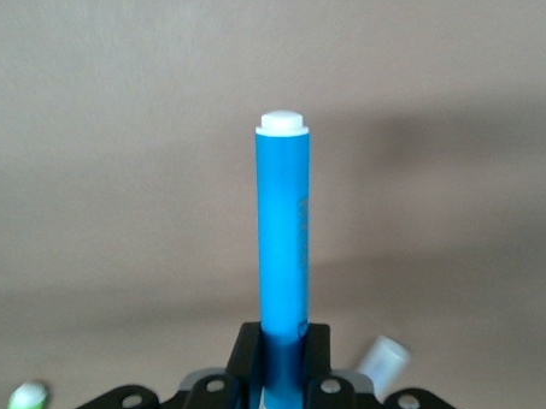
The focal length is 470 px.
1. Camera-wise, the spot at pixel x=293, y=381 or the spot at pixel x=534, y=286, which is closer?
The spot at pixel x=293, y=381 is nearer.
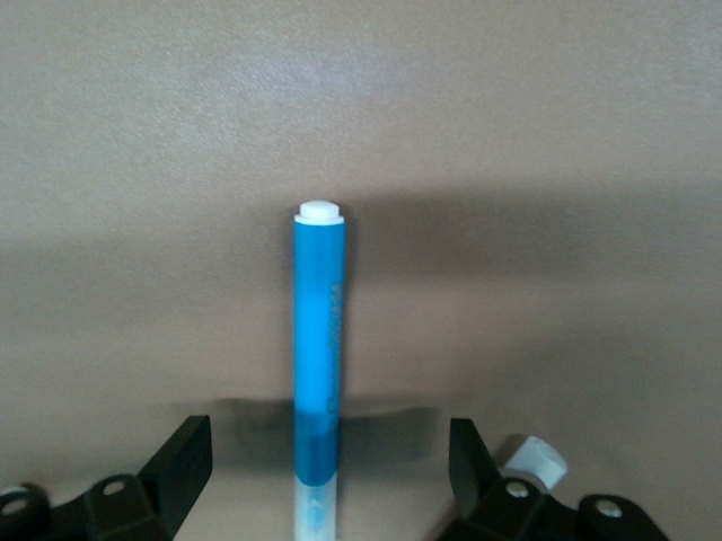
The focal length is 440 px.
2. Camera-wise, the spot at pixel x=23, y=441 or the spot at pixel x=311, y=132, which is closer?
The spot at pixel x=311, y=132 is nearer.
